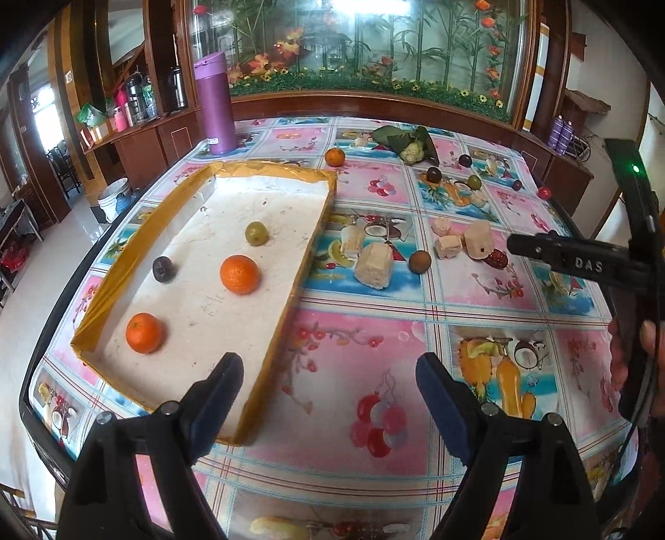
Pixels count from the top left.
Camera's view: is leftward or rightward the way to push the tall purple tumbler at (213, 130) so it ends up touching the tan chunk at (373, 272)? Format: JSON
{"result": "rightward"}
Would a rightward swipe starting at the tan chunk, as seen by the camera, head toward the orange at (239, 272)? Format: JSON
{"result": "no"}
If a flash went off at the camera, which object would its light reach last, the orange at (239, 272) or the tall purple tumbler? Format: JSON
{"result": "the tall purple tumbler"}
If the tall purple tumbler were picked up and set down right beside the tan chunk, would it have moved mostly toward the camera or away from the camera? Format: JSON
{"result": "toward the camera"}
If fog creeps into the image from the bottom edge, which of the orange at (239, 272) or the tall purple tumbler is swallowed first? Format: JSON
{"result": "the orange"}
